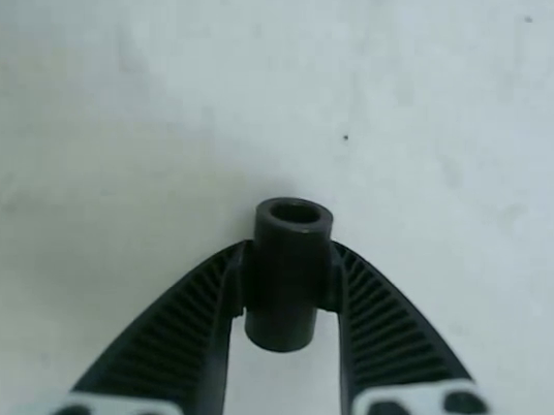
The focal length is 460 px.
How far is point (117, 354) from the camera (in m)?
0.089
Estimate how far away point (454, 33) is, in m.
0.110
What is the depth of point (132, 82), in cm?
11.3
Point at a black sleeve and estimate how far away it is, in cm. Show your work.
Pixel: (285, 287)
Endpoints: (293, 197), (293, 351)
Size in the image = 351 − 197 = 154 px
True size ≈ 4.0 cm
Distance from the camera = focal length × true size ÷ size in the image = 460 × 4.0 ÷ 154 = 11.9 cm
